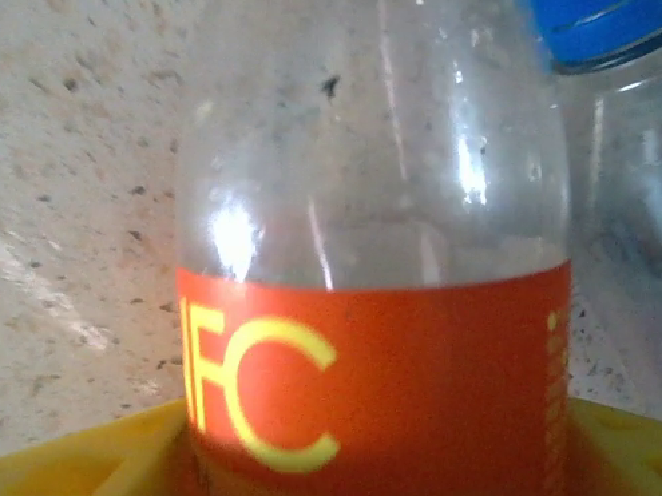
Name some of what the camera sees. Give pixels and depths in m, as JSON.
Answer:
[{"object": "glossy orange wrap", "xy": [375, 372], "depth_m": 0.059}]

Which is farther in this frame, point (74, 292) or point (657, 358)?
point (657, 358)

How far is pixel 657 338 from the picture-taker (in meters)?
0.133

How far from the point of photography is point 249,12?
9.3 cm

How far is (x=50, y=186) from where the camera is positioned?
0.101 m

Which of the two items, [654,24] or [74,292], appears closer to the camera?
[654,24]

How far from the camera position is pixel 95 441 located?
76 millimetres

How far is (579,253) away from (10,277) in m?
0.123

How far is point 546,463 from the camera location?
69mm

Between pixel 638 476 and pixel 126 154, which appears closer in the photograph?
pixel 638 476

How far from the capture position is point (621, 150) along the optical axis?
0.113m

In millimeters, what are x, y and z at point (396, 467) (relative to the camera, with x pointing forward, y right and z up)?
(61, 8, -25)

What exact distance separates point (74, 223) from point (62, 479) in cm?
4.8

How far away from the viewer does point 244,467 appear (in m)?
0.066

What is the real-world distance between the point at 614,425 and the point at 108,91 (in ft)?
0.335

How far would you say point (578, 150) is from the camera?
4.40 inches

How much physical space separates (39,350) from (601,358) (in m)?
0.132

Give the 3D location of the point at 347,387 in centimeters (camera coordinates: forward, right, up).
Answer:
(6.0, 0.2, -1.6)
